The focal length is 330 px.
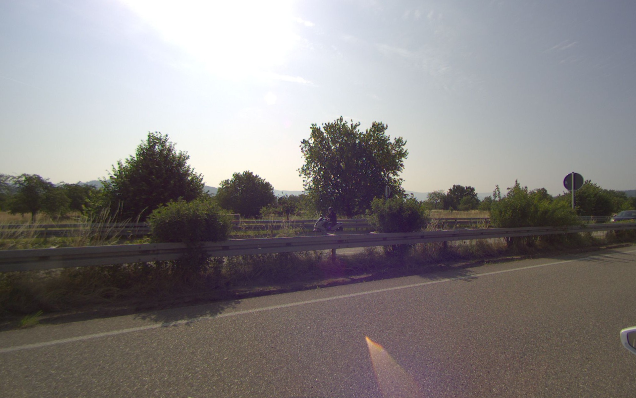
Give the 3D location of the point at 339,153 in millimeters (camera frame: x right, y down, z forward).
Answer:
(1839, -4563, 32392)

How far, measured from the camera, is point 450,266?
8342mm

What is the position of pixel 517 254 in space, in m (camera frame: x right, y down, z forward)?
(6.02, 1.55, 9.94)

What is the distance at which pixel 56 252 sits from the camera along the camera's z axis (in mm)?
4908

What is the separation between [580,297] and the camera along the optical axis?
17.3 feet

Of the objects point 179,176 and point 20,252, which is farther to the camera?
point 179,176

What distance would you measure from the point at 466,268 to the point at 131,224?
14050 millimetres

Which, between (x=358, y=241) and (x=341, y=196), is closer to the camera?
(x=358, y=241)

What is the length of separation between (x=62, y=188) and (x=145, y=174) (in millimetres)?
48354

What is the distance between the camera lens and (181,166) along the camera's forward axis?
17902mm

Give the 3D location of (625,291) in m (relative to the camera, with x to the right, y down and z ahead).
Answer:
(5.35, 1.52, 5.71)

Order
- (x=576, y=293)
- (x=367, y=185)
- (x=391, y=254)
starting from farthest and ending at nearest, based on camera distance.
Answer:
(x=367, y=185), (x=391, y=254), (x=576, y=293)

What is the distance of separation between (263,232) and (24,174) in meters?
61.1

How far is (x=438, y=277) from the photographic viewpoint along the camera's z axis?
644 centimetres

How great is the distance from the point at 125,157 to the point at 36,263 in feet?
44.6

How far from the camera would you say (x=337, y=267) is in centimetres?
758

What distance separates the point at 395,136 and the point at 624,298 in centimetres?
2894

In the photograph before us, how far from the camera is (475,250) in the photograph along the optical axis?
997 cm

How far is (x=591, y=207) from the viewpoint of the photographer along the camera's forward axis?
1750 inches

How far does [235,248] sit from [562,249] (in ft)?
36.5

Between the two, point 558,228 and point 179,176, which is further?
point 179,176

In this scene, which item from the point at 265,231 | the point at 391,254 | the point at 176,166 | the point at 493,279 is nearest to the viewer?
the point at 493,279

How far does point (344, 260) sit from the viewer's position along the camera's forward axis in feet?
25.2
